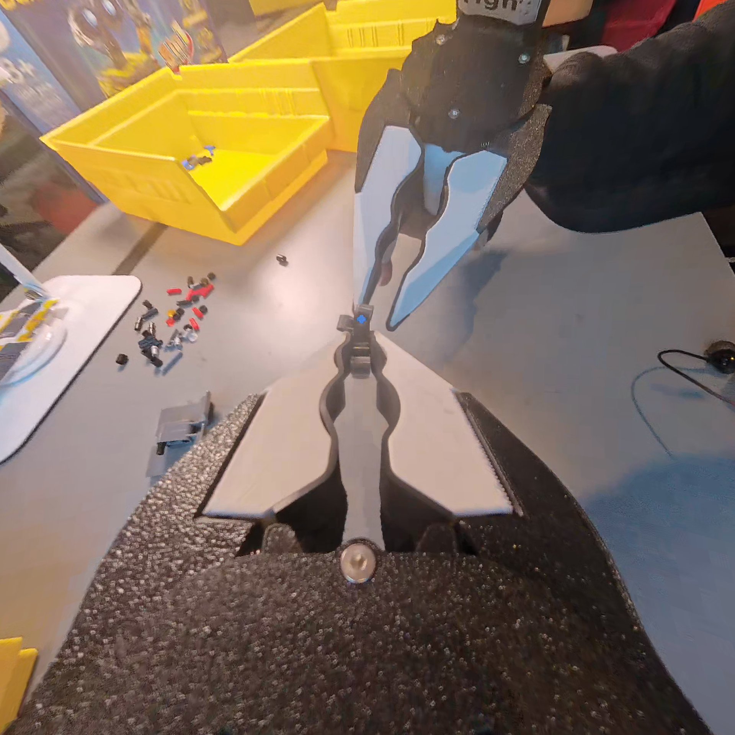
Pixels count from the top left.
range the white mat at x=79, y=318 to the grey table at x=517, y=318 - 44.9 cm
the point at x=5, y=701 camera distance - 16.0 cm
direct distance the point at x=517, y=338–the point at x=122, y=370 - 35.3 cm
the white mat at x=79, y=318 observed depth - 34.3 cm
